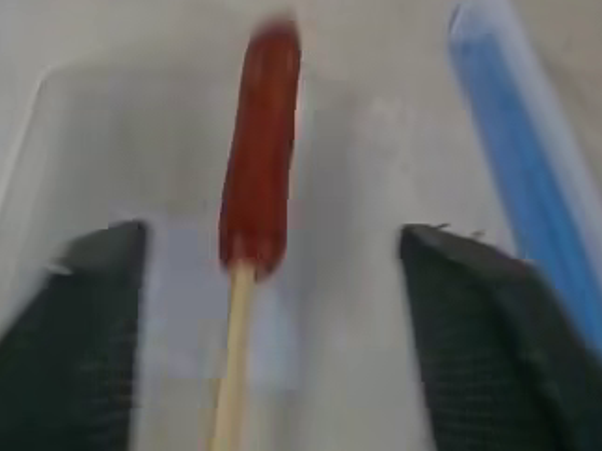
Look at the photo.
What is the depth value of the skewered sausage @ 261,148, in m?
Close to 0.185 m.
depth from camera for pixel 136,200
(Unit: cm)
Approximately 20.9 cm.
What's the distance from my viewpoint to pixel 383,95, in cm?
Maybe 25.5 cm.
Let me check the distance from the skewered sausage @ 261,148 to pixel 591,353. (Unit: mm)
It's about 125 mm.
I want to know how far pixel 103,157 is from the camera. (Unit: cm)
Around 21.9 cm.
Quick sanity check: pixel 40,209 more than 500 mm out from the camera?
No
